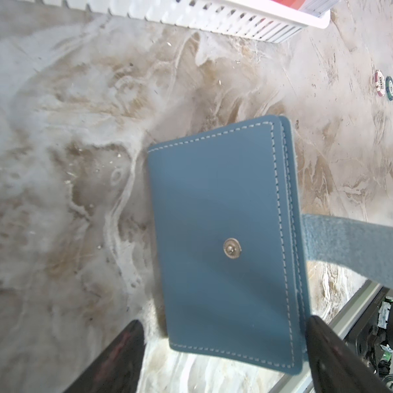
- How far does the card holder @ (220, 221) sit to either side of the jaws?
- left by 0.1 cm
- After a 6.4 cm push forward along its pointing axis, is the end effector still shy of the card holder @ (220, 221)?
[A] No
[B] Yes
- [A]
- How far vertically does the card holder @ (220, 221) sit from the gripper's forward line, in the gripper's own frame?
[A] down by 3.6 cm
[B] up by 3.6 cm
- [B]
